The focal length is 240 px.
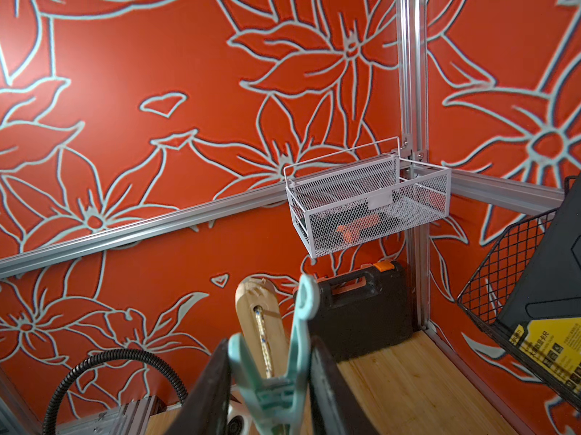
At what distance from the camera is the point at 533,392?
0.452 m

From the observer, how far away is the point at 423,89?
0.491 m

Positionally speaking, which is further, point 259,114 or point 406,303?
point 406,303

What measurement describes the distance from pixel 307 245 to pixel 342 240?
63 millimetres

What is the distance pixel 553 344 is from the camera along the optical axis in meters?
0.253

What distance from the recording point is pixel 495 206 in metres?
0.422

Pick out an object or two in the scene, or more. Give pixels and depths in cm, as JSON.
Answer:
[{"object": "mint clothes peg", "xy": [292, 357], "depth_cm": 8.9}]

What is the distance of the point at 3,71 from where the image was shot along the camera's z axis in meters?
0.363

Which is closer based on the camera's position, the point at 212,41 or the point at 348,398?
the point at 348,398

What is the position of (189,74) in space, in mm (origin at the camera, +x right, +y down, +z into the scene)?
(-185, -244, 424)

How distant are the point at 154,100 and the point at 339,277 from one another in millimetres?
526

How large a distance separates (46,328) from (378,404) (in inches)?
29.18

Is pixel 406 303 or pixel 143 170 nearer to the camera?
pixel 143 170

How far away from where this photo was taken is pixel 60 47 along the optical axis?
1.216 ft

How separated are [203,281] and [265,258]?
5.97 inches

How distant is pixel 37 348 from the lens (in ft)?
1.707

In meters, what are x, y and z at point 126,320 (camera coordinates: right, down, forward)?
(-0.385, 0.224, 0.545)

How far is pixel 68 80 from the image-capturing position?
0.386m
